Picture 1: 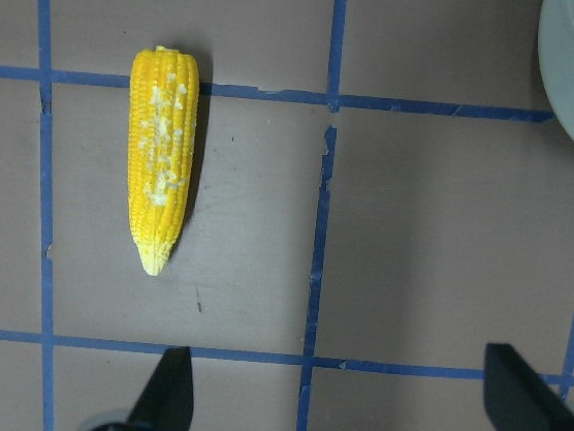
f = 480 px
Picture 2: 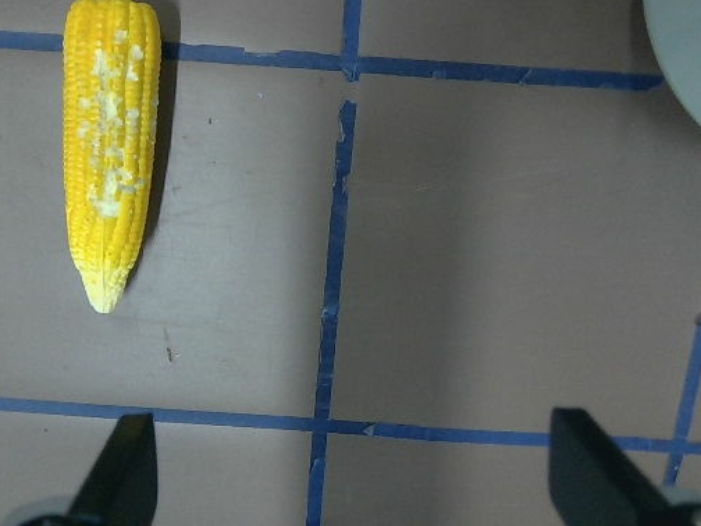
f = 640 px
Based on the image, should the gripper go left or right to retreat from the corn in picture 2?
Right
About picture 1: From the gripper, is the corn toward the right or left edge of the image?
Left
